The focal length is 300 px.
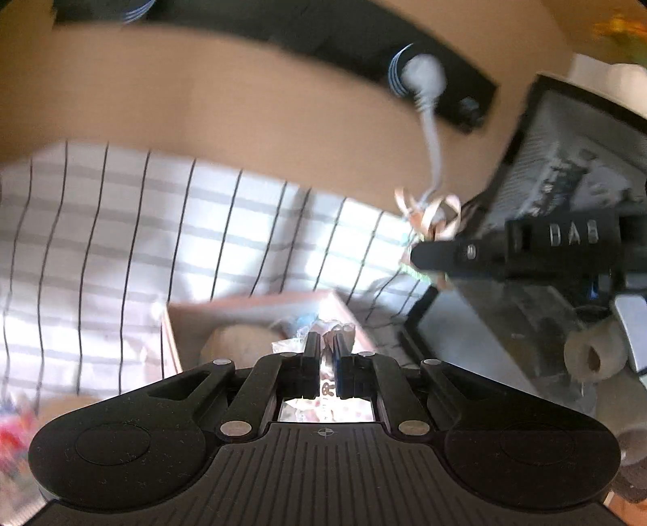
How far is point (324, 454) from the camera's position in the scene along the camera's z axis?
0.171 feet

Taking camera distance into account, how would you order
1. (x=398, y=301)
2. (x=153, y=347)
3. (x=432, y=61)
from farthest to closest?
(x=398, y=301)
(x=153, y=347)
(x=432, y=61)

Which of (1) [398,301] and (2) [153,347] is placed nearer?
(2) [153,347]

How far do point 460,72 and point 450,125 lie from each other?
2.96 inches

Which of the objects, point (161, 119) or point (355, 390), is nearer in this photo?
point (355, 390)

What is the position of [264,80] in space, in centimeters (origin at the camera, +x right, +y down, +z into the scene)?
(-5.9, -17.9, 24.8)

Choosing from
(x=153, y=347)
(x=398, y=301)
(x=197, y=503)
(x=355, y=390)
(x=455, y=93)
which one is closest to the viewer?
(x=197, y=503)

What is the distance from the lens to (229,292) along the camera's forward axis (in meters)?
0.309

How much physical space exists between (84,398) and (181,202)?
215mm

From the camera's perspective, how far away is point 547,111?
0.237m

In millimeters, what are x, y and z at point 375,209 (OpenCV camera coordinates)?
(61, -71, 366)

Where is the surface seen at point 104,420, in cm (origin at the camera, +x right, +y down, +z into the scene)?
(-5.3, 3.7, 5.1)

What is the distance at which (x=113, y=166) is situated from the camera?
0.769 feet

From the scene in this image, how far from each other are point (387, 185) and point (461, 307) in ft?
0.602

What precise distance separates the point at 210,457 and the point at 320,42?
0.306 metres

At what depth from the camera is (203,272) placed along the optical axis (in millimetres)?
295

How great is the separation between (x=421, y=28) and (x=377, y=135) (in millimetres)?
143

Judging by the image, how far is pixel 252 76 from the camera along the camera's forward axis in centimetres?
24.1

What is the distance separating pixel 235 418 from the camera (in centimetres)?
6.2

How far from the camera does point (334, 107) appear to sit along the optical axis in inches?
11.42

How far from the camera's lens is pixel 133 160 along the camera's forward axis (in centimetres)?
24.1

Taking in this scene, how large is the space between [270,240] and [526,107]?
13.29 inches
